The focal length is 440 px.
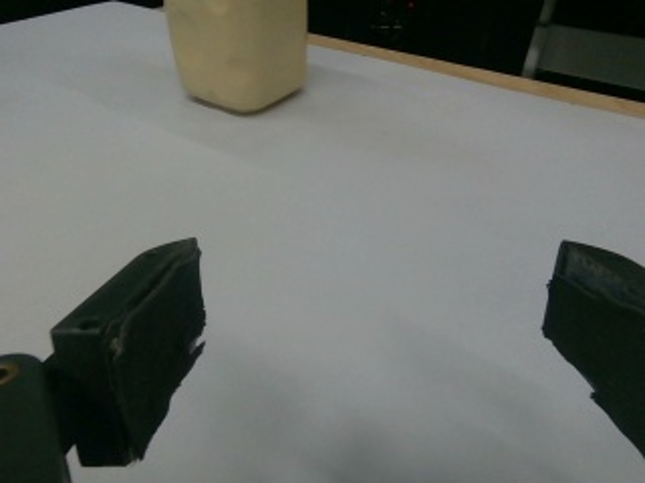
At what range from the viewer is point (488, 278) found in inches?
8.00

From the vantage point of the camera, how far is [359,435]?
147 mm

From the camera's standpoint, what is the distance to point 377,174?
0.27 m

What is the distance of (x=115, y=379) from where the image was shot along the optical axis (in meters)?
0.06

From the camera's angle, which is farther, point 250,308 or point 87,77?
point 87,77

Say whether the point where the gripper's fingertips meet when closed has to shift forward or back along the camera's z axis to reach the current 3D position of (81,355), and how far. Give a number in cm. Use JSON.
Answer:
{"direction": "back", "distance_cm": 5.0}

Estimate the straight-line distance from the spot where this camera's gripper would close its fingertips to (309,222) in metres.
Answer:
0.12

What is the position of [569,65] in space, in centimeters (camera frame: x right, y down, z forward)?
(85.3, -60.9, 148.5)

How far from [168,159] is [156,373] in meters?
0.23

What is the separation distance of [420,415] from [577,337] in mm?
81

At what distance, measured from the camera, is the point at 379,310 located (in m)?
0.19

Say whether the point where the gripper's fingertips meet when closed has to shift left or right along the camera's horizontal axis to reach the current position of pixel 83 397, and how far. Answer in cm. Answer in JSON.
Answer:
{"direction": "left", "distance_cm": 4.6}

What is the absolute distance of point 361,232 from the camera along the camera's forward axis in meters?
0.23

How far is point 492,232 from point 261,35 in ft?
0.66

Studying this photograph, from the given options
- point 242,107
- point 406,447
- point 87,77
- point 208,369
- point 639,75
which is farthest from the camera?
point 639,75

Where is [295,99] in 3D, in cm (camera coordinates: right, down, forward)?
(-2.2, -11.6, 35.8)

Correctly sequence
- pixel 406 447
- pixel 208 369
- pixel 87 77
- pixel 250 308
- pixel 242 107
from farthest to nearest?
pixel 87 77, pixel 242 107, pixel 250 308, pixel 208 369, pixel 406 447

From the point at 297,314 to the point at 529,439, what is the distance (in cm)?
9.7

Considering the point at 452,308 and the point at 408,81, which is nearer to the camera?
the point at 452,308

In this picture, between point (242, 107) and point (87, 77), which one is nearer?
point (242, 107)

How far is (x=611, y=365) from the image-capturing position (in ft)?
0.25

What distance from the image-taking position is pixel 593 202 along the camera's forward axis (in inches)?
9.86

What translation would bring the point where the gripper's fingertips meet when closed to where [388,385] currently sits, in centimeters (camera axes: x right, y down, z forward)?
(1.3, 4.7, 4.9)

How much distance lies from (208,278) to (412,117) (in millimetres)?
211

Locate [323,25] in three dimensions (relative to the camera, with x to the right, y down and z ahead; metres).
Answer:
(0.005, -0.757, 1.523)

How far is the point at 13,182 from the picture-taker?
261 mm

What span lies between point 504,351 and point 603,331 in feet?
0.33
